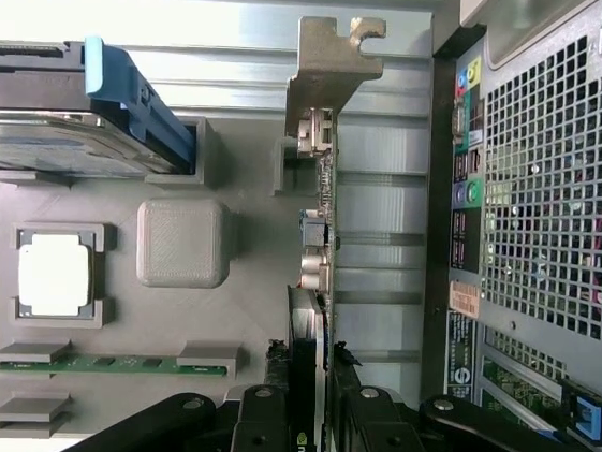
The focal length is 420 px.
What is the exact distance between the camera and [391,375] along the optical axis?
0.286 meters

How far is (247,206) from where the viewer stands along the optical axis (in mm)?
277

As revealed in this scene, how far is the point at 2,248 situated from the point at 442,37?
30.7 centimetres

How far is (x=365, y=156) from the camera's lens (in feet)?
0.941

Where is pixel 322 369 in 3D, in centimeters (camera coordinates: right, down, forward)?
(0.7, 4.5, 13.3)

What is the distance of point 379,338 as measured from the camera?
11.29 inches

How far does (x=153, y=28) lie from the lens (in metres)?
0.279

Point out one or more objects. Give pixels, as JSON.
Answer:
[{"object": "silver bracket", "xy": [325, 66]}]

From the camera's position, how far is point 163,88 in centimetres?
28.0

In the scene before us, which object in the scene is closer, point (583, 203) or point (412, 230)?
point (583, 203)

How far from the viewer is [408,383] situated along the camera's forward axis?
11.27 inches

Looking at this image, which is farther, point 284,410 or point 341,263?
point 341,263

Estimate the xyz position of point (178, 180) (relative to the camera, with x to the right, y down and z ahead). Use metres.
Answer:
(-0.069, -0.025, 0.235)

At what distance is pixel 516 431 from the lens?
9.1cm

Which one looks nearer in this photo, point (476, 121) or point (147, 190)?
point (476, 121)

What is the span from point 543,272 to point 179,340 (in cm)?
21.2

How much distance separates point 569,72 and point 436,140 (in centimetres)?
10.4

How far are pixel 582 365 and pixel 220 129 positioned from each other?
0.748ft
